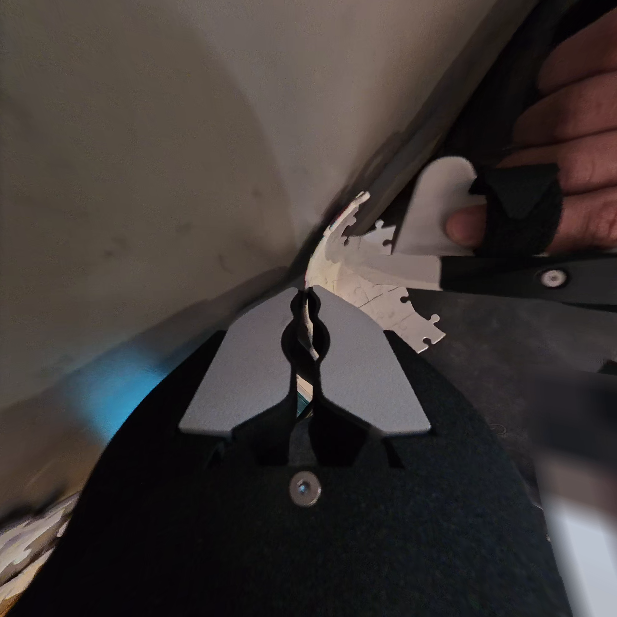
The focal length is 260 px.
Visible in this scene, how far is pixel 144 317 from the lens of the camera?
6.0cm

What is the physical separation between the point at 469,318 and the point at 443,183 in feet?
0.828

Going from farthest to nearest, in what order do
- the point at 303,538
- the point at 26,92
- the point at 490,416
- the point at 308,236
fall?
the point at 490,416
the point at 308,236
the point at 303,538
the point at 26,92

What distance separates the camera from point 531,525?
1.88 inches

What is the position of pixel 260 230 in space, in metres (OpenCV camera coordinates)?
(-0.014, -0.023, 0.075)

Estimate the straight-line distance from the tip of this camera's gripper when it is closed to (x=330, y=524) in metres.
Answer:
0.109

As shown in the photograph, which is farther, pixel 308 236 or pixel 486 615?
pixel 308 236

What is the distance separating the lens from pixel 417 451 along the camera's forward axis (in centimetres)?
5.9

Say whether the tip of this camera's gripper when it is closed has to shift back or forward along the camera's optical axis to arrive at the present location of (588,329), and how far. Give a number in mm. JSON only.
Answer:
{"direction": "forward", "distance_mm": 140}

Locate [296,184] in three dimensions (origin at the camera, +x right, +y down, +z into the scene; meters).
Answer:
(-0.003, -0.035, 0.073)

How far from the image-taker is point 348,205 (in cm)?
12.2

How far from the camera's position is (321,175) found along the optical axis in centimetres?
8.3

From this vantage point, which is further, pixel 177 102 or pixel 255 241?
pixel 255 241

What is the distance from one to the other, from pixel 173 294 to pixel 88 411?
0.042 meters

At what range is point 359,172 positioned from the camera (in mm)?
111

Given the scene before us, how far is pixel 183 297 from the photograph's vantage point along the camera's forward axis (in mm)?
68

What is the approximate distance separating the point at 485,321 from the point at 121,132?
369 mm

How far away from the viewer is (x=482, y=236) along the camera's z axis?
0.106 m

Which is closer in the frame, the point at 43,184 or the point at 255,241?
the point at 43,184

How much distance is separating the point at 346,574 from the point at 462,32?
153 mm

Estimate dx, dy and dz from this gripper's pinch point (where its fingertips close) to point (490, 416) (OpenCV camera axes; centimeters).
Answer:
(24.8, 15.6, 20.7)

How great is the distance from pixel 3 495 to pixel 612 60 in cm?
22.5

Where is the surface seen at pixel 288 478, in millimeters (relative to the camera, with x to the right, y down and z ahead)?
(-4, 33, 50)

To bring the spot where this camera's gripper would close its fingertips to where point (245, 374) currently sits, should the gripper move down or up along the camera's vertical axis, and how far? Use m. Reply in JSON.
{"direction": "down", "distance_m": 0.030}

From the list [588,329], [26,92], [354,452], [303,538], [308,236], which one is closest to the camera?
[26,92]

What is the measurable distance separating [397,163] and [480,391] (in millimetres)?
319

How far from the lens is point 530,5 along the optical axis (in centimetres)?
15.4
